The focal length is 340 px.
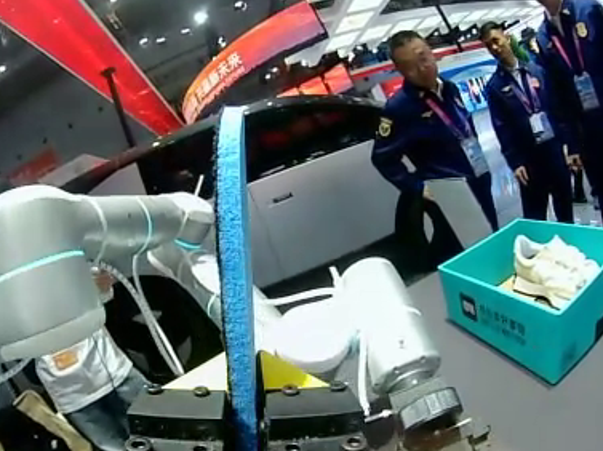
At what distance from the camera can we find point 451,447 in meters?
0.277

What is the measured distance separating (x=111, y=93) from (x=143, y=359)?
15.566ft

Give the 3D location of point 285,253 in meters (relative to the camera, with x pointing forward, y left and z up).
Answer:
(2.667, 0.125, -0.219)

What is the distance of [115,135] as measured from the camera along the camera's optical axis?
513.7 cm

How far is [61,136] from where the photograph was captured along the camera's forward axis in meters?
4.854

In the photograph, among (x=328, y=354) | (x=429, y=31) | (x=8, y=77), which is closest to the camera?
(x=328, y=354)

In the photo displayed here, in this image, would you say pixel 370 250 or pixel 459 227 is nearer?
pixel 459 227

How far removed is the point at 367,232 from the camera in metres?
2.774

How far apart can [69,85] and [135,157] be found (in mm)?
4129

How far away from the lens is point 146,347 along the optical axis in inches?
98.19

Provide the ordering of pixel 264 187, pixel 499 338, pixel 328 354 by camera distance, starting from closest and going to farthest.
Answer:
pixel 328 354, pixel 499 338, pixel 264 187

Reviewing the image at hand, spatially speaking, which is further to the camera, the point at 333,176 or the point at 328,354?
the point at 333,176

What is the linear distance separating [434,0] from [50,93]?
853.2 cm

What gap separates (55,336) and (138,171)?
254.9cm

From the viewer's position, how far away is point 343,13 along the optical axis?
6263 millimetres

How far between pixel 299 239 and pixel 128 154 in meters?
1.586

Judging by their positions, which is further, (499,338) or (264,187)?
(264,187)

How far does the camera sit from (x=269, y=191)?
260.1 centimetres

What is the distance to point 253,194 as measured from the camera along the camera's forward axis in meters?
2.582

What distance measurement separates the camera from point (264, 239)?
2.625m

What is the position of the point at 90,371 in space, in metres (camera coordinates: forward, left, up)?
(0.971, 0.744, -0.539)

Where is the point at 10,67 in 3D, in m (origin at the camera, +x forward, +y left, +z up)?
(3.809, 4.930, 2.875)

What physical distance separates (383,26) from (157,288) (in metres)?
7.154
